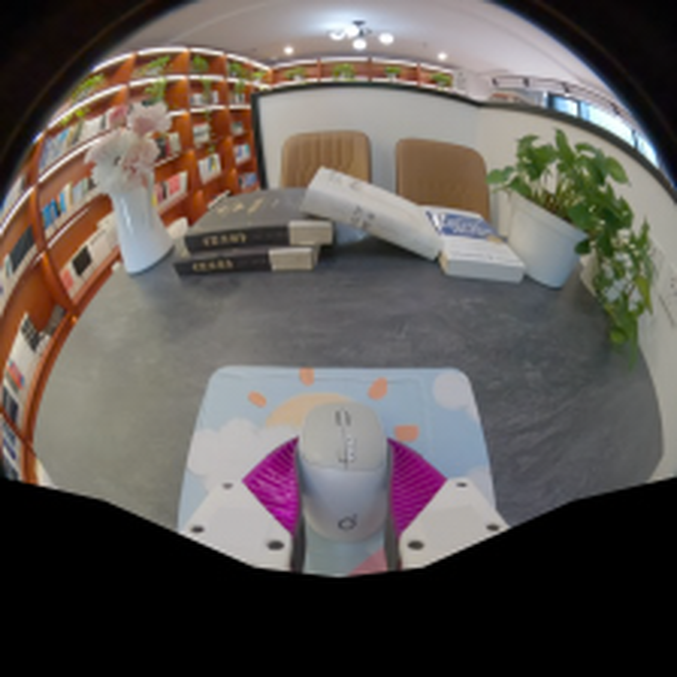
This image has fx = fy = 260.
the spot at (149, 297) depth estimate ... 34.8 centimeters
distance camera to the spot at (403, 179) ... 80.1 centimeters
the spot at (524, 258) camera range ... 34.5 centimeters
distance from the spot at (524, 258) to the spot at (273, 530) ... 47.3 centimeters
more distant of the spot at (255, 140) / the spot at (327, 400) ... the spot at (255, 140)
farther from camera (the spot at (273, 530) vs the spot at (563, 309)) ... the spot at (563, 309)
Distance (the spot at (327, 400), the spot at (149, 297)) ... 34.7 centimeters
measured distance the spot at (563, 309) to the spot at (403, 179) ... 73.1 centimeters
